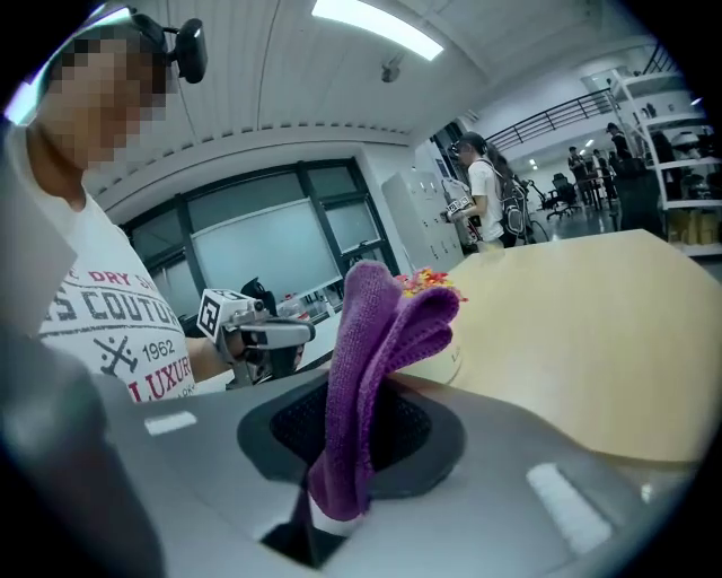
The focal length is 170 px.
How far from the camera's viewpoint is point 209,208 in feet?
5.815

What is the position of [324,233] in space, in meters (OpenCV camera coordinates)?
(-0.486, -0.768, 2.403)

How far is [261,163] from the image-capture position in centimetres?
187.5

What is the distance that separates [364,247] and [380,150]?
181.7 centimetres

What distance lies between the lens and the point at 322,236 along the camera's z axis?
95.75 inches

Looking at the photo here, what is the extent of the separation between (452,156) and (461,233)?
11.308 feet

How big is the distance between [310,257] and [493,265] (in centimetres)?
214.4

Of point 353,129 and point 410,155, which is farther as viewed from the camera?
point 410,155

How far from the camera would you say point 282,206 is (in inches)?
85.33

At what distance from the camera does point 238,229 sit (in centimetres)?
192.6

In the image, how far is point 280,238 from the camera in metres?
2.170

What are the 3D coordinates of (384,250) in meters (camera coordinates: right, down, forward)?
(0.457, -0.619, 2.899)

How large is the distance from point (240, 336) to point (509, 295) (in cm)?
67.3

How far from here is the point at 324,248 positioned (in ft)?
8.024

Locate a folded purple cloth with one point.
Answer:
(368,373)

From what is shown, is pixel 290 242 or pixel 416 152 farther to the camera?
pixel 416 152

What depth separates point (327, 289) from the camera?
2.465 m

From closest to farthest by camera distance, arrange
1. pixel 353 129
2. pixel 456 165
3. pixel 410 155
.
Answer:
pixel 353 129
pixel 410 155
pixel 456 165
